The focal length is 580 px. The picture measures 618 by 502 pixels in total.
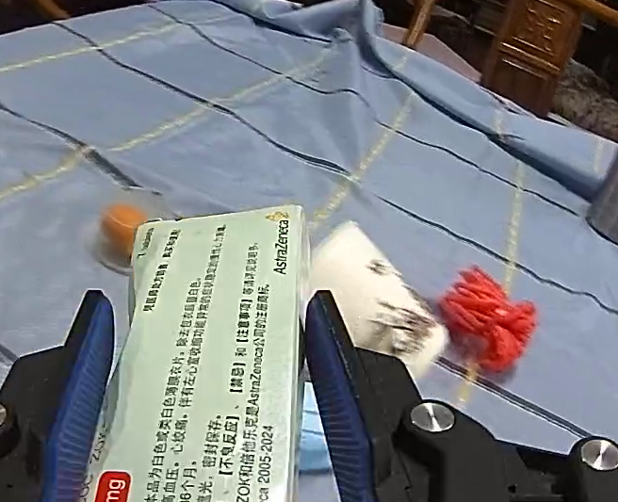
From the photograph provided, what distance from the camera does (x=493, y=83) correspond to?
125.4 centimetres

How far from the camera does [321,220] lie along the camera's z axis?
439mm

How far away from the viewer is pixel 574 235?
0.56 meters

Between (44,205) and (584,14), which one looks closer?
(44,205)

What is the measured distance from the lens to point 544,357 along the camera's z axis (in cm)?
38.9

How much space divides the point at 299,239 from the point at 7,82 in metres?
0.44

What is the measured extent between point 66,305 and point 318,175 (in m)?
0.26

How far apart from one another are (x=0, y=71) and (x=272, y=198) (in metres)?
0.28

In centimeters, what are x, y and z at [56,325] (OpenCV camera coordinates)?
(-13.1, 4.2, 28.4)

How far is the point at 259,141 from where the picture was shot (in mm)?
510

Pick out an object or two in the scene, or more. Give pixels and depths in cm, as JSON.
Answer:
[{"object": "pale green medicine carton", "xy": [198, 424], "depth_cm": 9.3}]

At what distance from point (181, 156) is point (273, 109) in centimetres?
15.2

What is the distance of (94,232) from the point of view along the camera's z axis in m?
0.35

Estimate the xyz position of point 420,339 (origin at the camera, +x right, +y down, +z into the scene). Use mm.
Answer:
(59, 47, 299)

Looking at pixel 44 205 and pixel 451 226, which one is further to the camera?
pixel 451 226

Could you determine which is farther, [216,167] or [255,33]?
[255,33]

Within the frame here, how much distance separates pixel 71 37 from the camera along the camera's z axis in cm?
56.5

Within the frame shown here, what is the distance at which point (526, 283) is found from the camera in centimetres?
45.6
